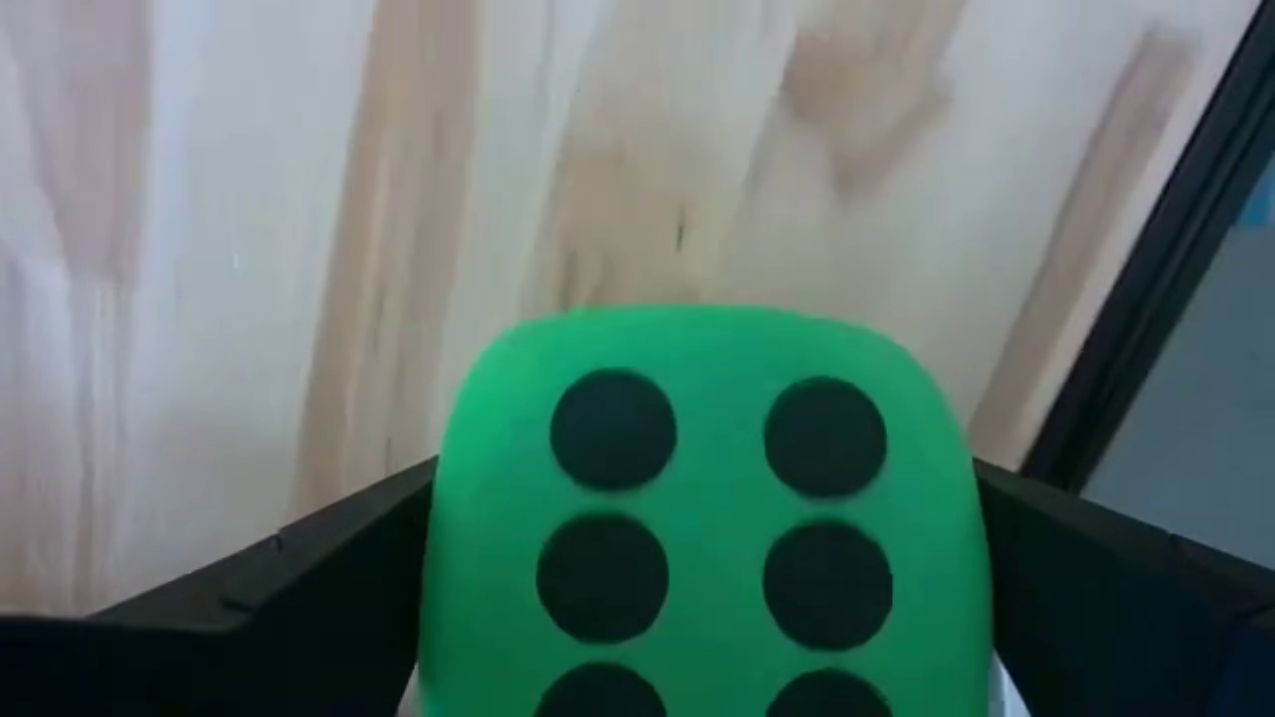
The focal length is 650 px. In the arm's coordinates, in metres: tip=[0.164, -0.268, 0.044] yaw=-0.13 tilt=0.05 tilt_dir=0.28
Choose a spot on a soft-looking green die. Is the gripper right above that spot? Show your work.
Soft-looking green die: pixel (706, 558)
Where the gripper would land: (702, 477)
Gap right in the image ≈ -0.002 m
Gap up in the image ≈ 0.003 m
Image right, in the arm's axes = (cos(yaw), sin(yaw)) = (cos(-0.13), sin(-0.13)) = (0.992, -0.130)
Image up, in the arm's axes = (-sin(yaw), cos(yaw)) = (0.130, 0.992)
Move = gap right · image right + gap up · image up = -0.002 · (0.992, -0.130) + 0.003 · (0.130, 0.992) = (-0.002, 0.003) m
Target = tip + move = (0.164, -0.268) + (-0.002, 0.003) = (0.162, -0.265) m
Distance to move = √((-0.002)² + 0.003²) = 0.004 m
Lined up (within 0.02 m)? 0.004 < 0.02, so yes
